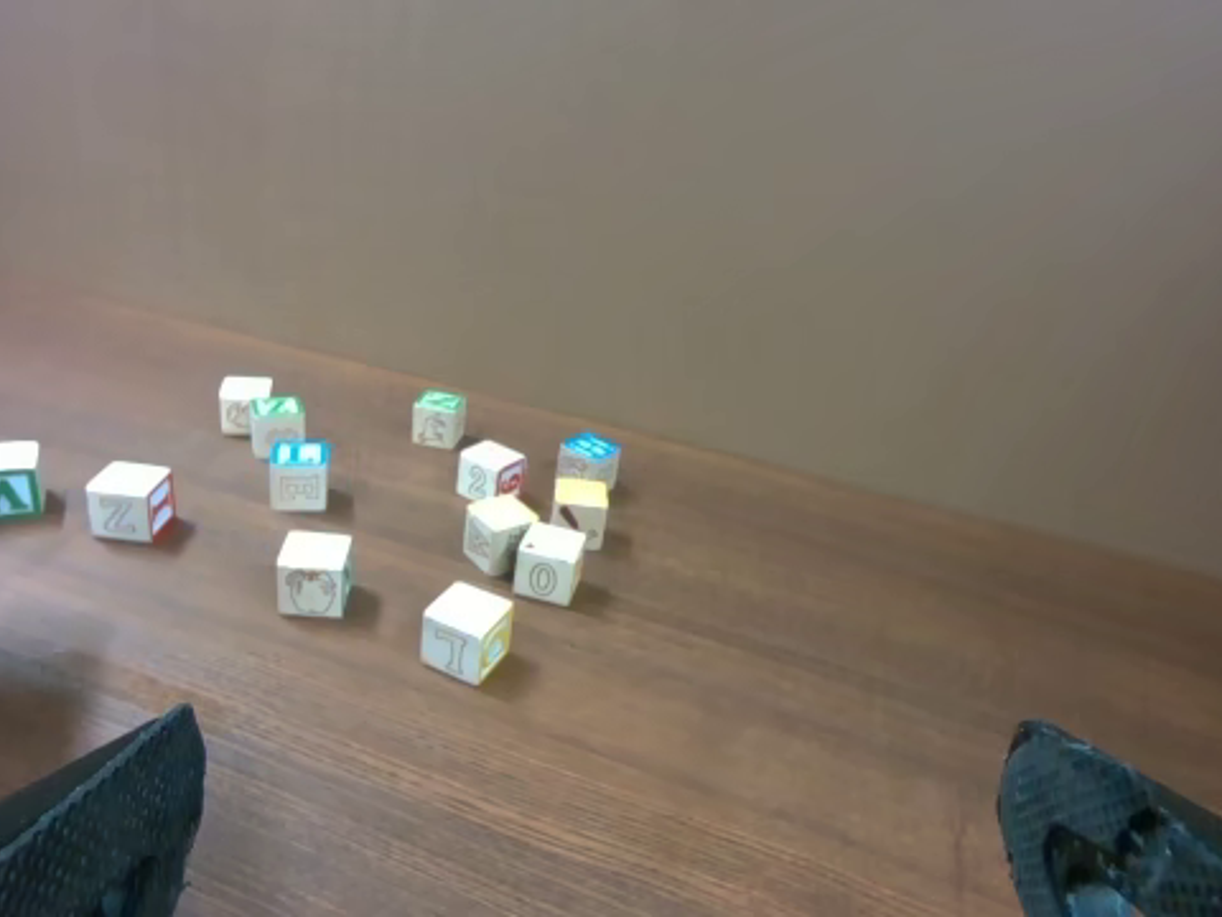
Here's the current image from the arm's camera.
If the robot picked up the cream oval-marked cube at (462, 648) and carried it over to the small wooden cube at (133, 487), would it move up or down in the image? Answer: Up.
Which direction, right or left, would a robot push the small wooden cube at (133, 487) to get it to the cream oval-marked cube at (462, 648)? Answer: Right.
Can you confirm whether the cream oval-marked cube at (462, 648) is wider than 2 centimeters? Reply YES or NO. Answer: YES.
